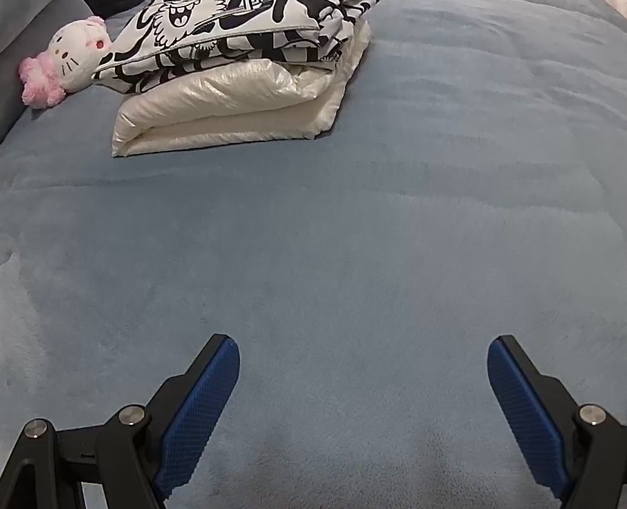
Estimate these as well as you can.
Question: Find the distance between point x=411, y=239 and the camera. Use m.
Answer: Around 0.332 m.

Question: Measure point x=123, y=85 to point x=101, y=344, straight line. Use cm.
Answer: roughly 33.0 cm

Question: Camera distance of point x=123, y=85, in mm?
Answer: 424 mm.

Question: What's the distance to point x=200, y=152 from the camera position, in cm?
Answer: I'd say 45.2 cm.

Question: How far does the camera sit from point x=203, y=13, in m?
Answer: Around 0.392 m.

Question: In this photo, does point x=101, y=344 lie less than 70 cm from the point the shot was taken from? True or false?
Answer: true

